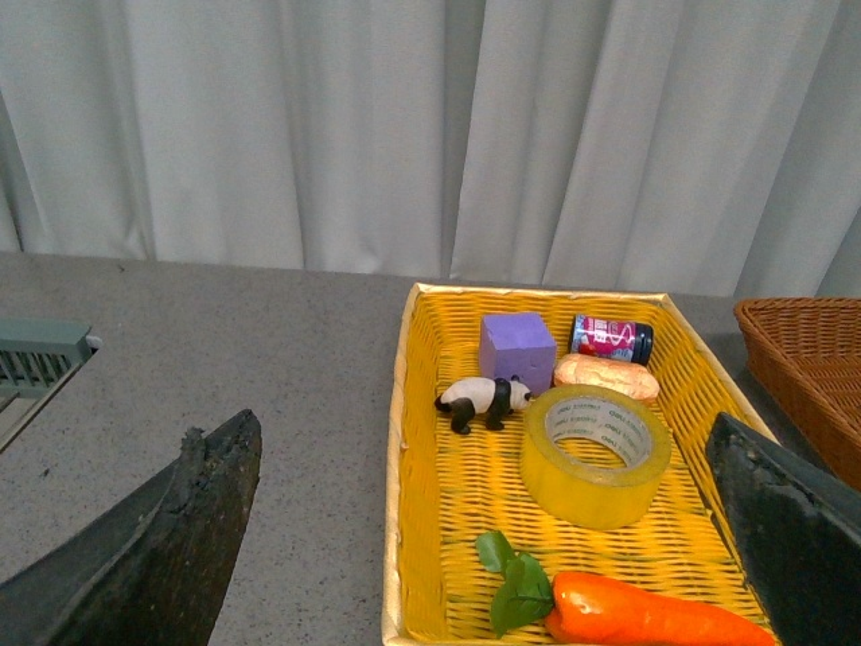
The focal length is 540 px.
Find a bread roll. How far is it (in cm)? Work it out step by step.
Pixel: (628, 380)
Edge pixels: (555, 365), (658, 386)
Span in pixels = √((658 - 555)² + (386 - 365)²) = 105 px
Physical span ≈ 9.4 cm
Depth = focal length × physical span / span in pixels = 540 × 9.4 / 105 = 48.3 cm
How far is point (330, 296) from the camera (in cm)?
68.0
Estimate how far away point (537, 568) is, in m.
0.323
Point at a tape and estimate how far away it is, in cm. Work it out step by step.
Pixel: (593, 497)
Edge pixels: (524, 432), (659, 481)
Span in pixels = √((659 - 524)² + (481 - 432)²) = 144 px
Physical span ≈ 10.2 cm
Depth = focal length × physical span / span in pixels = 540 × 10.2 / 144 = 38.2 cm
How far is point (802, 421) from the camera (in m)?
0.488
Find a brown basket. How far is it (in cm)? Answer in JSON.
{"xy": [802, 342], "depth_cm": 60.3}
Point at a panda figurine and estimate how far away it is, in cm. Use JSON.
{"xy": [474, 396], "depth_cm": 46.4}
